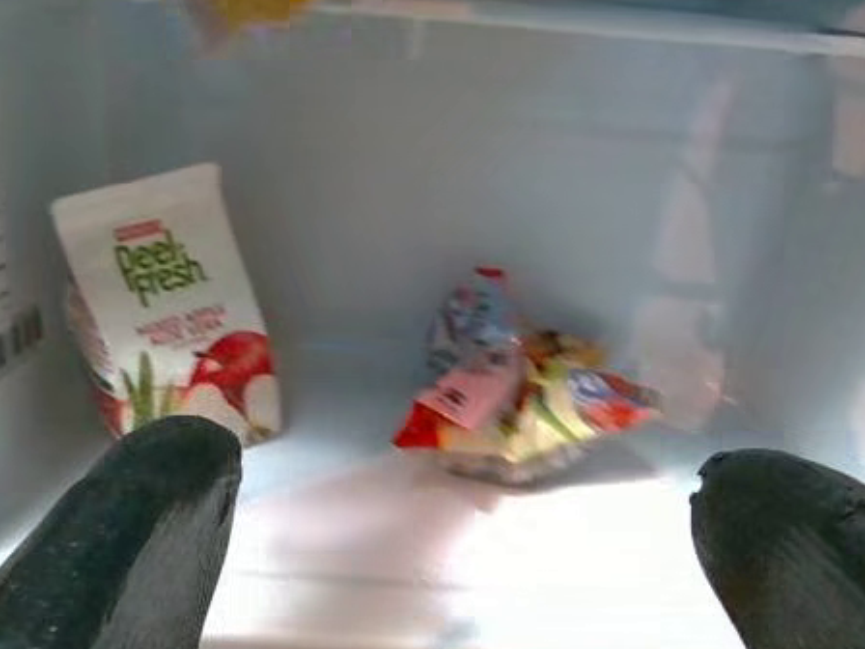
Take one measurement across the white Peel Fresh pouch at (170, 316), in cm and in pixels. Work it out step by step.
Physical size ≈ 7.2 cm
Opposite edges: (77, 340), (253, 296)
Size in pixels = √((253 - 77)² + (340 - 296)²) = 181 px
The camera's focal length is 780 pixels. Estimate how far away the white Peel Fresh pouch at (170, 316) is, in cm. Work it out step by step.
Depth = focal length · physical size / size in pixels = 780 · 7.2 / 181 = 31.0 cm
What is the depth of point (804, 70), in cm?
33.3
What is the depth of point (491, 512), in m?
0.317
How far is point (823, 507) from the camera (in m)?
0.076
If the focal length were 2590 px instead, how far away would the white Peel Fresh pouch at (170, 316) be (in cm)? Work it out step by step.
Depth = focal length · physical size / size in pixels = 2590 · 7.2 / 181 = 103.0 cm
